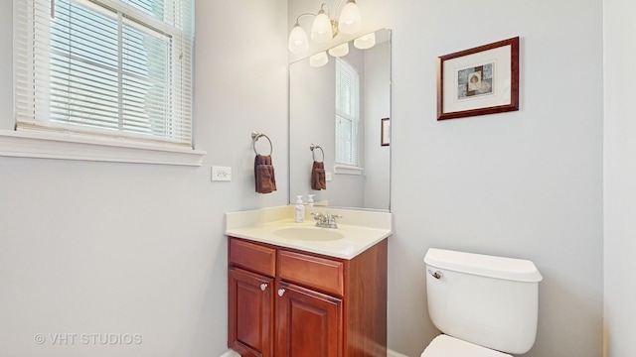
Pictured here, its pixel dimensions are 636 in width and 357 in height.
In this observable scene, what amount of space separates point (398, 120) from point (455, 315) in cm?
108

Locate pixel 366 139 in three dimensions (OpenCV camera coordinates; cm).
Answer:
(32, -26, 169)

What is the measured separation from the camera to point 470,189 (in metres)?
1.36

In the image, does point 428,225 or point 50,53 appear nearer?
point 50,53

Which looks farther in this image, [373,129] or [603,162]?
[373,129]

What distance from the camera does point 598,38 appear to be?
109 cm

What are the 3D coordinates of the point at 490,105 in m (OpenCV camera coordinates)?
(0.88, -0.37, 1.29)

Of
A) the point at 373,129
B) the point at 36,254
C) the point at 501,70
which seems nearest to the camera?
the point at 36,254

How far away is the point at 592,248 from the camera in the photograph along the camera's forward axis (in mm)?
1106

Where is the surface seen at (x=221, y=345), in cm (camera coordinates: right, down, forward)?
(-60, 103, 156)

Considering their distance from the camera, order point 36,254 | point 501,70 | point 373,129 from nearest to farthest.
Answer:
1. point 36,254
2. point 501,70
3. point 373,129

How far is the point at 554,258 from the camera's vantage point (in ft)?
3.87

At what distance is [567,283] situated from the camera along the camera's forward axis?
3.79ft

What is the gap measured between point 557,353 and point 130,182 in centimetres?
214

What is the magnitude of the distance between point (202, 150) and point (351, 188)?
984 millimetres

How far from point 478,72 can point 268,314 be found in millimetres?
1705

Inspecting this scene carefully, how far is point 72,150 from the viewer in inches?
40.4

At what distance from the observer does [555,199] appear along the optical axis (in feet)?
3.85

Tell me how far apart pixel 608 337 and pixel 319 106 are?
6.25 ft

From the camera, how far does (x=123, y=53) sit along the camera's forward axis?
1209 millimetres

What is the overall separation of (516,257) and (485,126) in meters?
0.67

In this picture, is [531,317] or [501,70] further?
[501,70]

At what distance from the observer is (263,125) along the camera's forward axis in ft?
6.07
